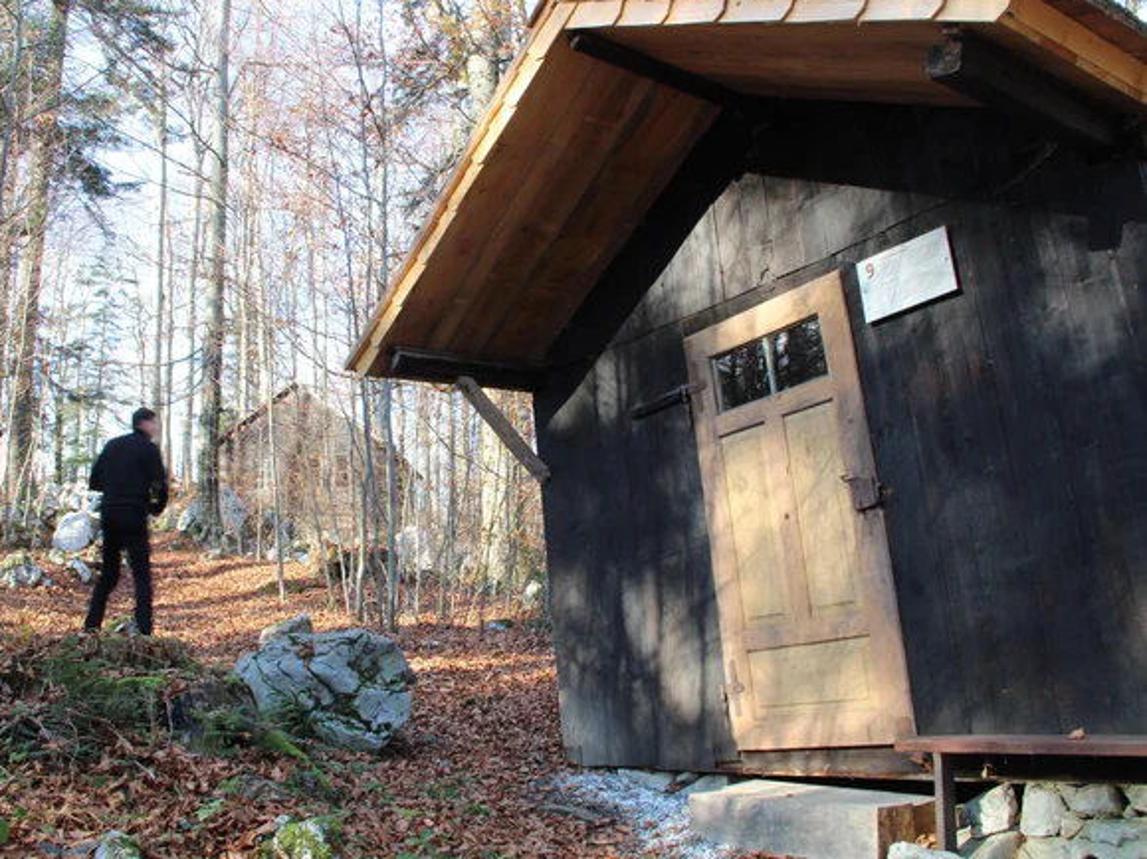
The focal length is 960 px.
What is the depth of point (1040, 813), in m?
4.05
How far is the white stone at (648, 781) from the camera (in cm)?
618.6
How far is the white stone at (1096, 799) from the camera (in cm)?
390.0
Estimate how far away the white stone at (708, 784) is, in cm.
580.1
